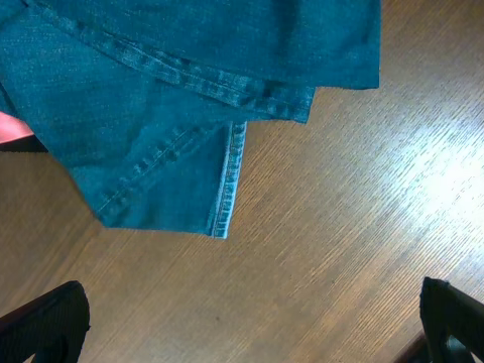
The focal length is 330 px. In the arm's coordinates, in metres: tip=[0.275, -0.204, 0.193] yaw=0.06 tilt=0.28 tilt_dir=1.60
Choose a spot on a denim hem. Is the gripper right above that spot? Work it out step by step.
Denim hem: pixel (227, 196)
Going straight down, the gripper lands at: (242, 185)
Gap right in the picture ≈ -0.013 m
Gap up in the picture ≈ -0.007 m
Picture right, in the arm's axes = (cos(yaw), sin(yaw)) = (cos(0.06), sin(0.06)) = (0.998, 0.060)
Picture up, in the arm's axes = (-sin(yaw), cos(yaw)) = (-0.060, 0.998)
Move = gap right · picture right + gap up · picture up = -0.013 · (0.998, 0.060) + (-0.007) · (-0.060, 0.998) = (-0.013, -0.008) m
Goal = tip + move = (0.275, -0.204) + (-0.013, -0.008) = (0.262, -0.212) m
Distance to move = √((-0.013)² + (-0.008)²) = 0.015 m
Lined up (within 0.02 m)? 0.015 < 0.02, so yes
